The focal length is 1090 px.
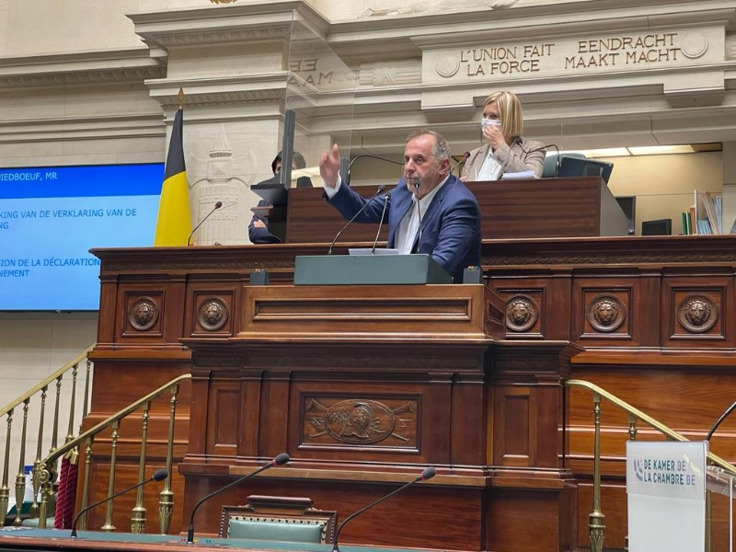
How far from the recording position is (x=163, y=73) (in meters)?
9.55

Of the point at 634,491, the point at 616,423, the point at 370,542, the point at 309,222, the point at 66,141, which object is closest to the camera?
the point at 634,491

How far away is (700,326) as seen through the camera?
5023 mm

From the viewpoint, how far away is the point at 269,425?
13.7ft

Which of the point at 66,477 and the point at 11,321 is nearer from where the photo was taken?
the point at 66,477

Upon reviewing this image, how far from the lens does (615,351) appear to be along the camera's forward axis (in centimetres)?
509

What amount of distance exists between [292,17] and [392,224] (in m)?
4.39

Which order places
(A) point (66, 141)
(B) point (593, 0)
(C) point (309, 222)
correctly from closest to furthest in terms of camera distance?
(C) point (309, 222)
(B) point (593, 0)
(A) point (66, 141)

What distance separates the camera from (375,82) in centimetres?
908

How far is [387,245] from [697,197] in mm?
3391

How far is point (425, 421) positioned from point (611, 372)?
1409mm

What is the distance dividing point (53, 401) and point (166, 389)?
4.97 m

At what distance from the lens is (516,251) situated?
5297mm

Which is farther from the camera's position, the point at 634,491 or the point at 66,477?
the point at 66,477

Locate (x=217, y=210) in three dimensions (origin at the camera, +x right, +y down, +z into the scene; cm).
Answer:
(-121, -53, 881)

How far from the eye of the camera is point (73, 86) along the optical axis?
32.6ft

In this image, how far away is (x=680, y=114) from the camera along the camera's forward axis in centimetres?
826

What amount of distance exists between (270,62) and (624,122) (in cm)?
288

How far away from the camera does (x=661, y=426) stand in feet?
13.4

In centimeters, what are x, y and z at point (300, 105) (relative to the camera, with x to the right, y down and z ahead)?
(-40, -101, 650)

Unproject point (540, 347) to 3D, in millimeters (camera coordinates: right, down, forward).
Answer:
(639, 264, 4051)

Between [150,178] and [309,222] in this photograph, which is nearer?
[309,222]

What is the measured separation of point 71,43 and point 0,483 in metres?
3.98
